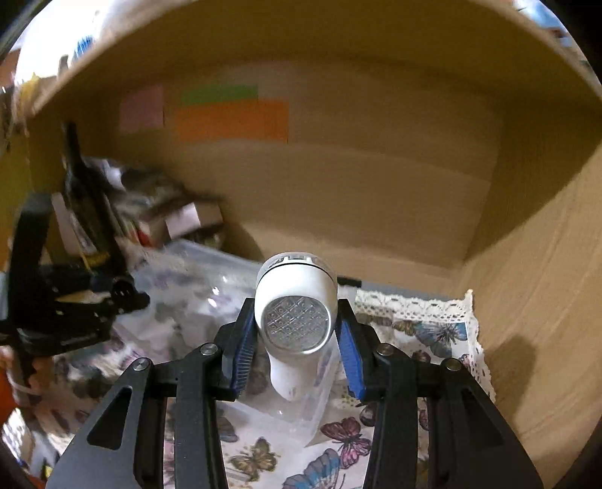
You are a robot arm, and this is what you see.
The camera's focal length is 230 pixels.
- Say how much deeper point (x=119, y=159) sits than point (x=206, y=76). Use millimetres. Roughly is fine. Write numbers in words.
- One hundred sixteen millimetres
- Between point (x=262, y=359) and point (x=360, y=308), what's the distance in millimetres? Roughly is fine. Write numbers in words.
- One hundred fifty-three millimetres
- Distance, point (x=206, y=76) to point (x=292, y=248) in millimetres? Roughly is fine. Write numbers in words.
- Three hundred twenty-seven millimetres
- hey which is further back, point (x=262, y=359) or point (x=360, y=308)
- Point (x=360, y=308)
- distance from camera to point (x=200, y=375) in millimetres? Roughly is fine. Write numbers in words.
- Sixty-one millimetres
- Depth reading at point (x=292, y=248) in millimetres? Roughly is fine. Write numbers in words.
- Four hundred millimetres
- How far is point (x=217, y=144) from where the picture was taken in millimetres? Roughly is fine. Write numbers in words.
- Three hundred thirty-two millimetres
- Estimate, in the real 3D scene, the distance from point (x=217, y=144) to point (x=119, y=159). Use millimetres. Roughly is fine. Write numbers in words.
- Two hundred eighty-one millimetres
